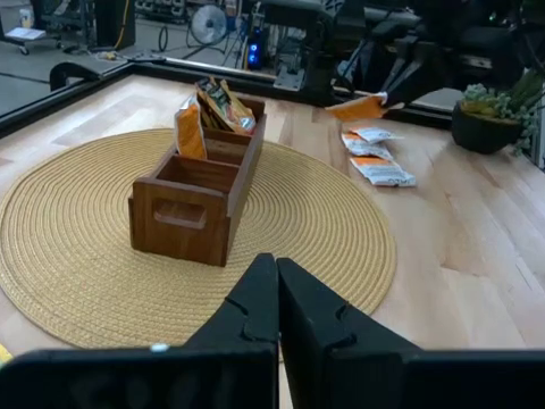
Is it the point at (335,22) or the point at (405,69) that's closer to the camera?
point at (405,69)
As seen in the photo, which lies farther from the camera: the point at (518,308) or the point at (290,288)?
point at (518,308)
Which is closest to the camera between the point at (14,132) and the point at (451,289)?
point at (451,289)
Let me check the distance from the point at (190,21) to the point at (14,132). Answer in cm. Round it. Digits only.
349
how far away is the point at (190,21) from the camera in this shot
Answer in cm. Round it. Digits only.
346
